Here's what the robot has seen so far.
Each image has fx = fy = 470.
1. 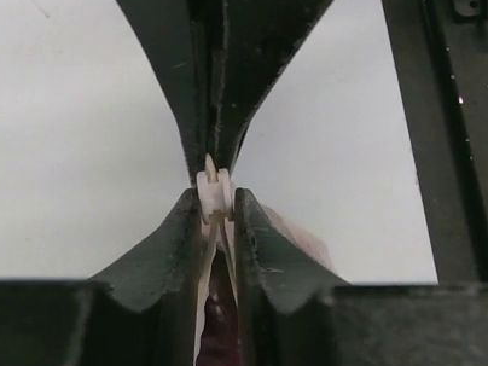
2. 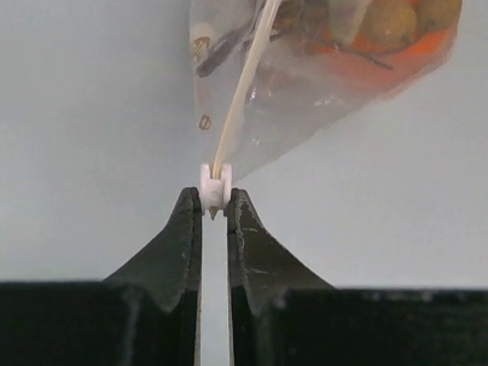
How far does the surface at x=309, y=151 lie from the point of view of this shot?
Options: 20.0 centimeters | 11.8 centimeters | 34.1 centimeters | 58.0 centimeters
34.1 centimeters
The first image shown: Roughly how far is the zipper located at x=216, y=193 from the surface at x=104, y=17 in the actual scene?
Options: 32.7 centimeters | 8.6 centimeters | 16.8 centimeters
32.7 centimeters
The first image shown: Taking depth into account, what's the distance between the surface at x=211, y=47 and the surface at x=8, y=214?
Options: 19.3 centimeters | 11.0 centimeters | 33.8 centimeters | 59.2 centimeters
33.8 centimeters
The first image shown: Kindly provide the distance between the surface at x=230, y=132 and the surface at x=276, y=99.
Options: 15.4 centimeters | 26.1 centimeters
26.1 centimeters
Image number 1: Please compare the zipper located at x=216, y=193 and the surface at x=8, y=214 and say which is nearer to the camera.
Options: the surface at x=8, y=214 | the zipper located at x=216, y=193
the zipper located at x=216, y=193
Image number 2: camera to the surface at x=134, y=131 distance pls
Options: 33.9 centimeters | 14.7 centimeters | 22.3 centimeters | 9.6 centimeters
33.9 centimeters
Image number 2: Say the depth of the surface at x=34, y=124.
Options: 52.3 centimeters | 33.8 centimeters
33.8 centimeters
